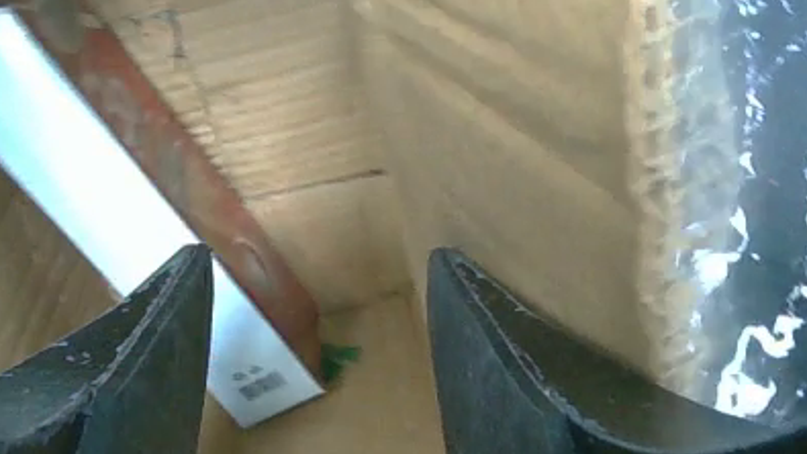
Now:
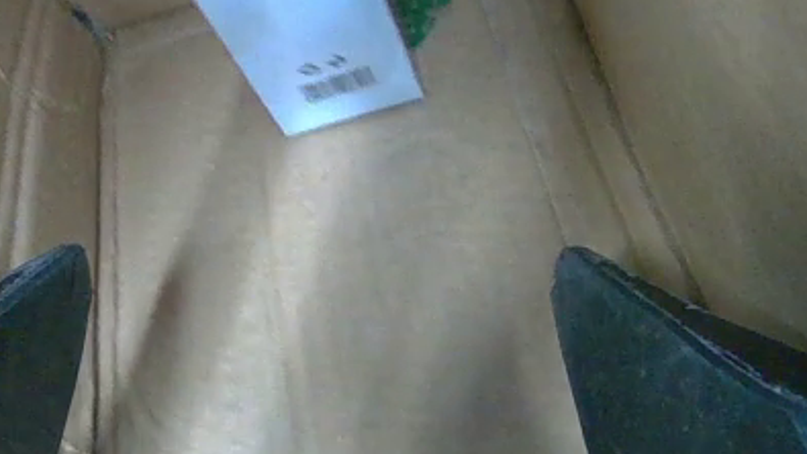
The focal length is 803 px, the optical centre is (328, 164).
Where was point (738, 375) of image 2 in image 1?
on the gripper
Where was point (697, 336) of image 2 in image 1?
on the gripper
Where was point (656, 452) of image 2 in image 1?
on the gripper
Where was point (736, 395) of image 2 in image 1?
on the gripper
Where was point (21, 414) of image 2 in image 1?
on the gripper
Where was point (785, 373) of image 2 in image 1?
on the gripper
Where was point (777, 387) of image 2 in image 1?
on the gripper
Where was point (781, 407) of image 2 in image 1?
on the gripper
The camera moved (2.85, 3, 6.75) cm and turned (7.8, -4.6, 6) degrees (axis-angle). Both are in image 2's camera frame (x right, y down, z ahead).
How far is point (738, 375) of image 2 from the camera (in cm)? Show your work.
In image 1: it moves with the camera, so can't triangulate
Depth: about 8.7 cm
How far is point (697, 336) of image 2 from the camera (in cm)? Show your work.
In image 1: it moves with the camera, so can't triangulate
Depth: about 9.9 cm
